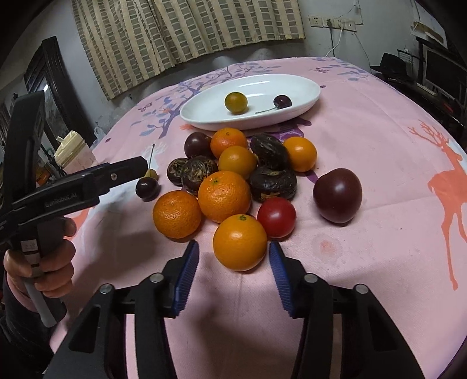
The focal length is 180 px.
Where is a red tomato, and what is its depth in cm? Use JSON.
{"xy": [276, 217], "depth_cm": 12.1}
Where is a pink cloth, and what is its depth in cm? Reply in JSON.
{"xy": [384, 233], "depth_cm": 10.4}
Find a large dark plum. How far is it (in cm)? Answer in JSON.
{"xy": [337, 196], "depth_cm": 11.0}
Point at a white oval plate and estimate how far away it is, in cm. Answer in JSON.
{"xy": [204, 114], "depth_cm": 32.2}
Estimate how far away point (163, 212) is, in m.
0.142
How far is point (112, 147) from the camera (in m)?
0.387
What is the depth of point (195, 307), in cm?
11.2
